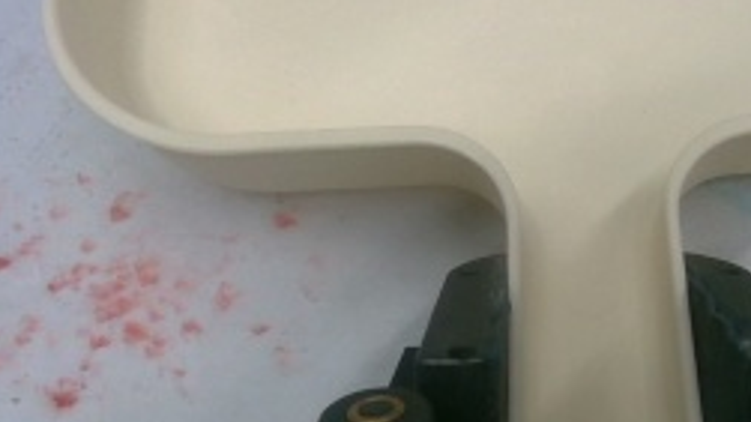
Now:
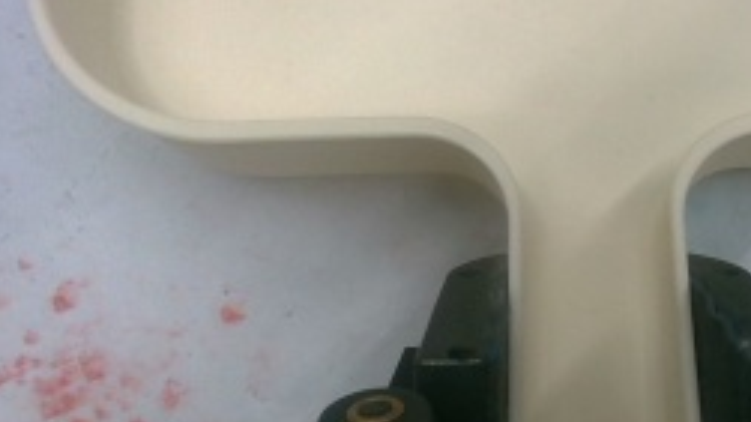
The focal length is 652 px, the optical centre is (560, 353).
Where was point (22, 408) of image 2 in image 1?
[77, 314]
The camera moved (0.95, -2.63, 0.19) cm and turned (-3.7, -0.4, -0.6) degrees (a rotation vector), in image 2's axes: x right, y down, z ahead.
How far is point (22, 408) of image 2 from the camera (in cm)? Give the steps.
Match in image 1: (77, 314)
Lens distortion: small
Corrected for the turn = (77, 314) rotated by (3.7, 0.4, 0.6) degrees = (82, 267)
Disparity in y = 267 - 408 = -141 px
Pixels from centre = 267 - 353 = -86 px
Depth = (focal length · move down - pixels from centre · move ahead) / disparity = (652 · (-2.63) - (-86) · 0.19) / (-141) = (-1714.76 - (-16.34)) / (-141) = -1698.42 / (-141) = 12.0 cm
